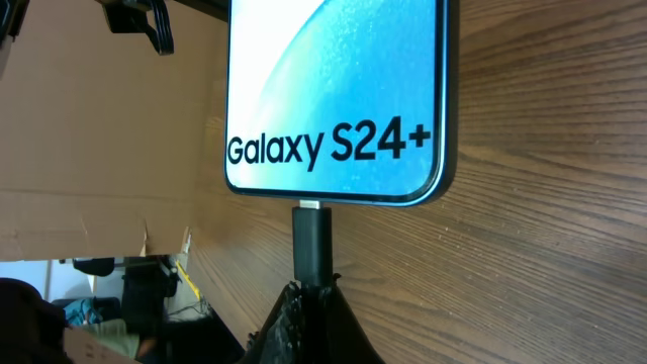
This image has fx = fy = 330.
Tell me which of the point at (182, 41) and the point at (476, 252) sits nearer to the lens.
(A) the point at (182, 41)
(B) the point at (476, 252)

B

Tell me which of the point at (353, 43) and the point at (58, 35) sits nearer to the lens.
(A) the point at (58, 35)
(B) the point at (353, 43)

B

Tell me which of the point at (161, 189) and the point at (246, 310) sits nearer to the lens.
(A) the point at (161, 189)
(B) the point at (246, 310)

B

Distance between the point at (353, 43) and the point at (476, 252) please
(A) 278 mm
(B) 1220 mm
(C) 745 mm
(D) 455 mm

A

What distance separates the point at (49, 22) from the camera?
(A) 632 mm
(B) 4674 mm
(C) 1231 mm
(D) 2398 mm

A

If I drew a straight line from the point at (49, 22) to the point at (246, 310), how long would it be?
(A) 341 mm
(B) 675 mm

B

What's the spatial distance between the point at (161, 189) and the point at (58, 35)?
(A) 377 mm
(B) 612 mm

A

